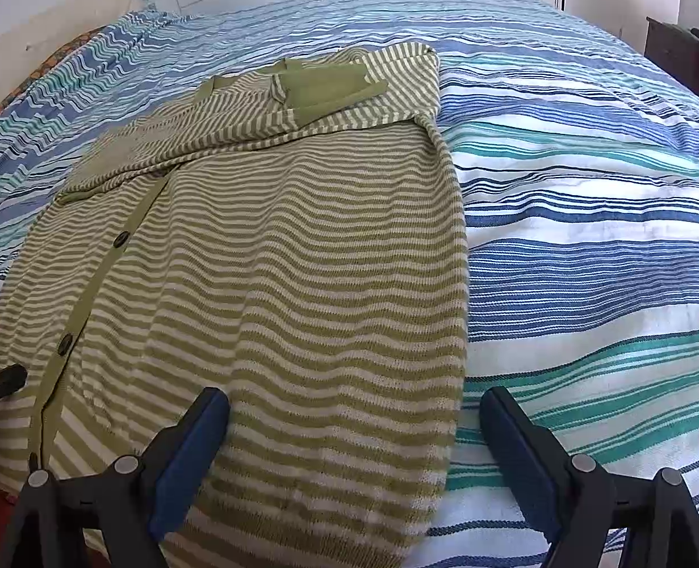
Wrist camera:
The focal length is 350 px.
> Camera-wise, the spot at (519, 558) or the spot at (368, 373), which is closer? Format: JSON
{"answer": "spot at (519, 558)"}
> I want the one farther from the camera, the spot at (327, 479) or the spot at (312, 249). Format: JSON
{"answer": "spot at (312, 249)"}
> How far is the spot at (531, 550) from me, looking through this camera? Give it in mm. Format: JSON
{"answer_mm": 70}
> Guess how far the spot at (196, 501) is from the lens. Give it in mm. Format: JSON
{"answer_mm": 94}
